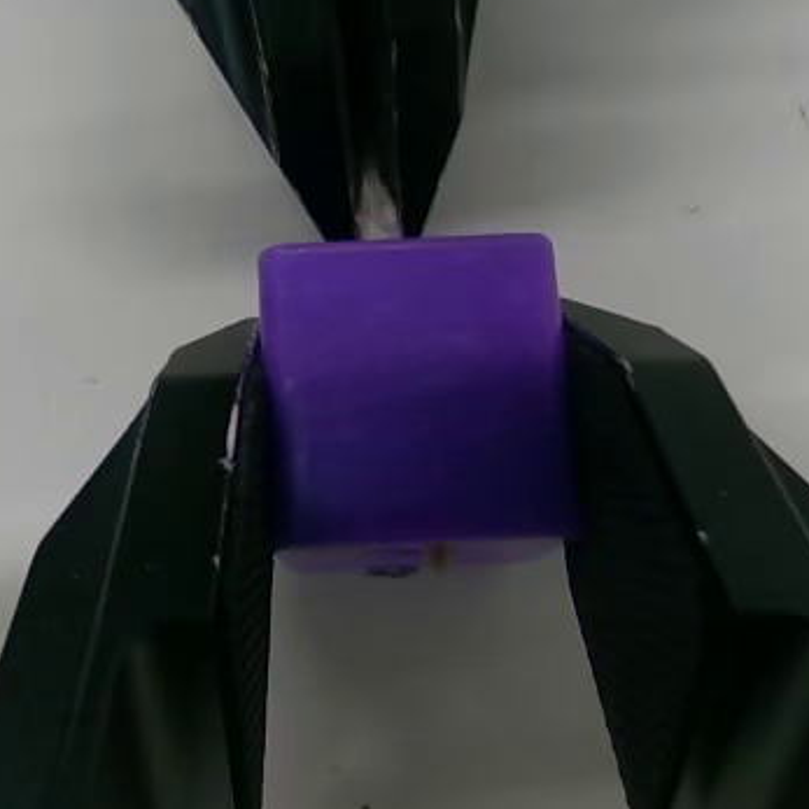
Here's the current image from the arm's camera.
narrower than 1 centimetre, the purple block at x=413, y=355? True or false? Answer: False.
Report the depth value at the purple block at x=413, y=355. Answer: 3.2 inches.
